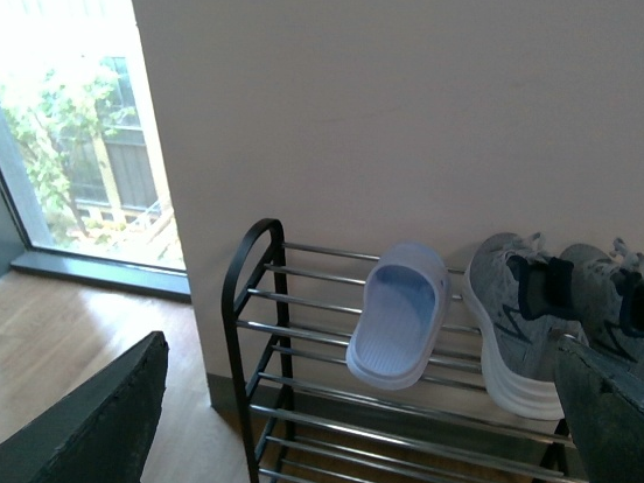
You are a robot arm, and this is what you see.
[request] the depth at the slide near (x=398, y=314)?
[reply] 54.1 centimeters
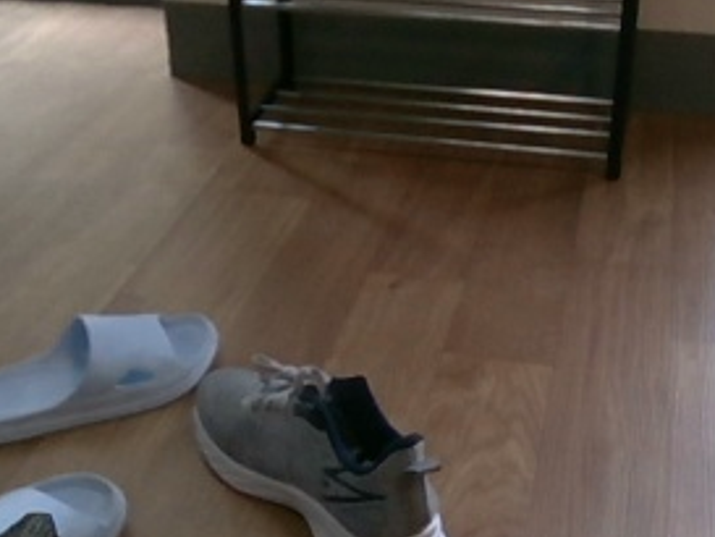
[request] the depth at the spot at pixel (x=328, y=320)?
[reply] 105.2 centimeters
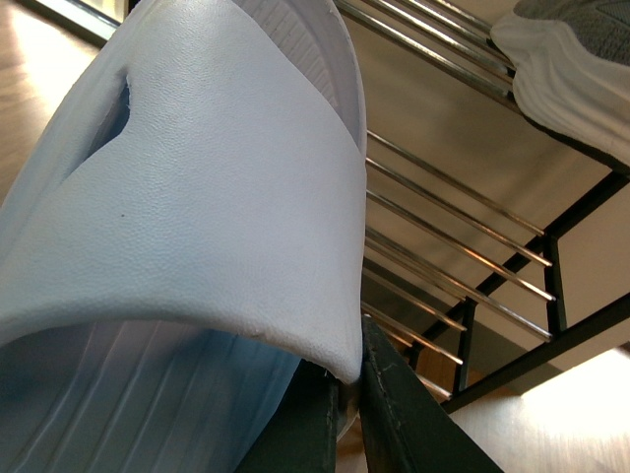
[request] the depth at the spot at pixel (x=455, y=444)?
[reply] 6.0 centimeters
